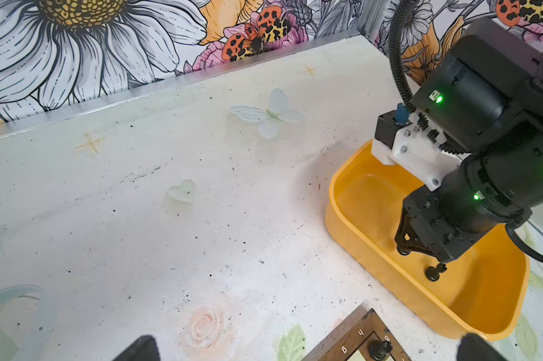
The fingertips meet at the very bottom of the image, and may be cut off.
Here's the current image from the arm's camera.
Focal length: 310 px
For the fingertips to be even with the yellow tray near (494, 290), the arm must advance 0.220 m.
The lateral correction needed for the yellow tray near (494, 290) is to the right.
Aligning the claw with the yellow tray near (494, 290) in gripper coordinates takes 0.234 m right and 0.200 m down.
